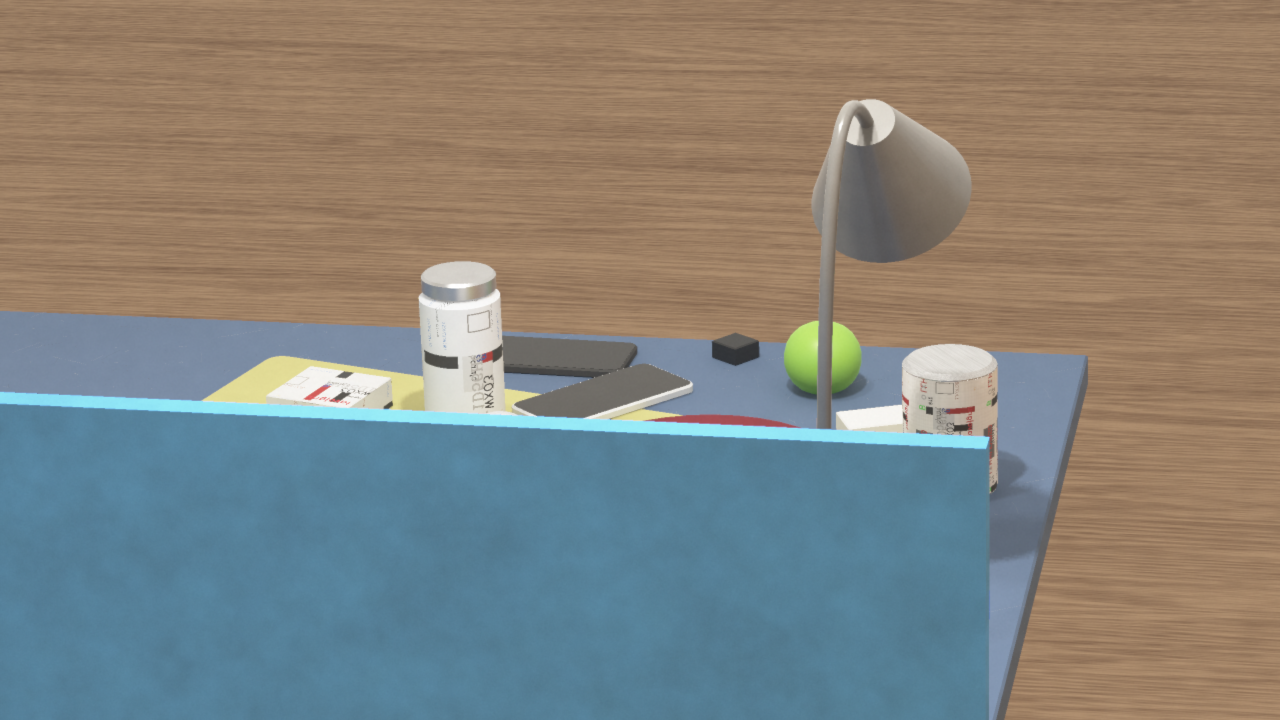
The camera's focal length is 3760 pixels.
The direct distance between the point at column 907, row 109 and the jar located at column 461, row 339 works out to 3.76m.
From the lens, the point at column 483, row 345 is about 3.04m away.
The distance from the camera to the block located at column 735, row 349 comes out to 3.23m.
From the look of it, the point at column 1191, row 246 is 5.97m from the camera.
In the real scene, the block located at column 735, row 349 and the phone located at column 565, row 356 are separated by 0.15m, point to point.
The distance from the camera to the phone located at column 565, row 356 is 3.25m.
